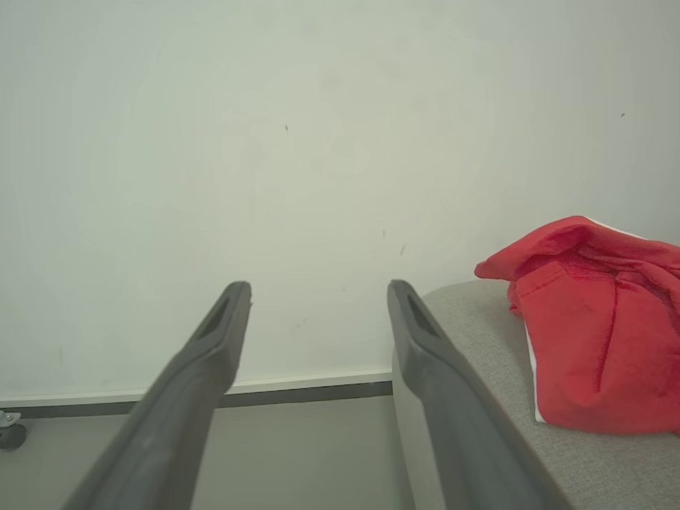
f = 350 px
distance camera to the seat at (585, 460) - 23.7 centimeters
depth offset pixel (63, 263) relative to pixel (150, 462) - 63.2 centimeters
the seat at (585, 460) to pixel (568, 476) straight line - 1.9 centimeters
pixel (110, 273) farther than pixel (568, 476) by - 46.4 centimeters
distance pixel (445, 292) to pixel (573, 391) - 26.4 centimeters
